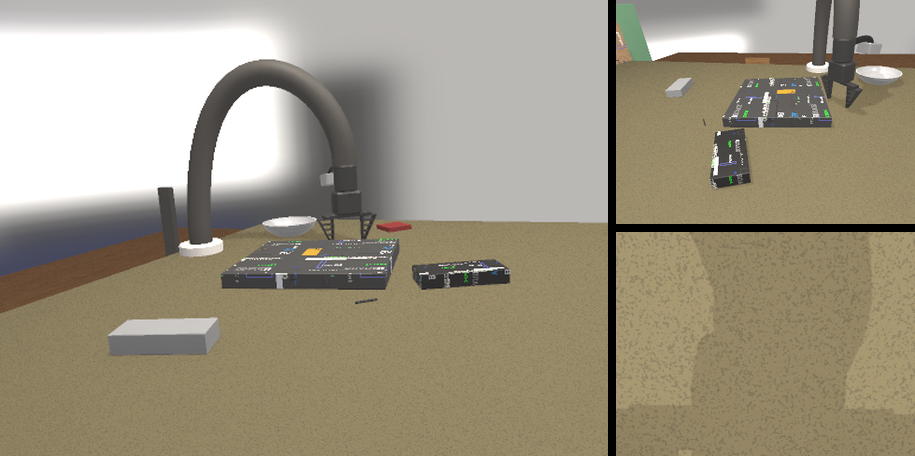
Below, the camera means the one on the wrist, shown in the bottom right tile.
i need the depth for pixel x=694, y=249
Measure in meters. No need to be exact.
0.11 m
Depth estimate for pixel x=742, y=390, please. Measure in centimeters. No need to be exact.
12 cm
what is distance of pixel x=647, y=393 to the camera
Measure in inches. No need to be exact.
5 in
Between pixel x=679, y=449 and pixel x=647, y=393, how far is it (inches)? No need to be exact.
1 in
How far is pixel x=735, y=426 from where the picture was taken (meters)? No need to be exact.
0.12 m
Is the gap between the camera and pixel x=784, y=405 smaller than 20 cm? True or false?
True
